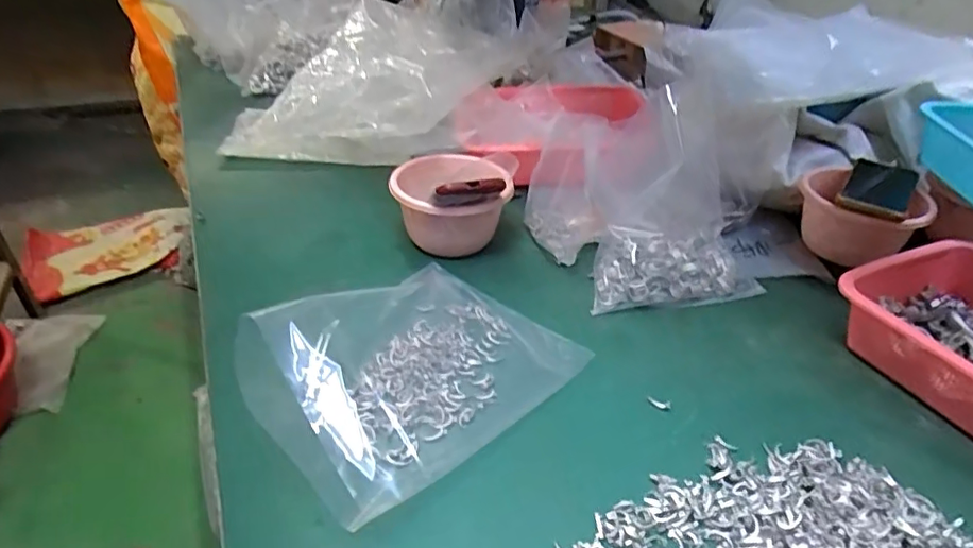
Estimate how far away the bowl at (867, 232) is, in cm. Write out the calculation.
Edges: (801, 216), (936, 216)
Physical size ≈ 17.1 cm
Size in pixels = 936 - 801 = 135 px
Focal length ≈ 600 px
Distance = focal length · physical size / size in pixels = 600 · 17.1 / 135 = 76.0 cm
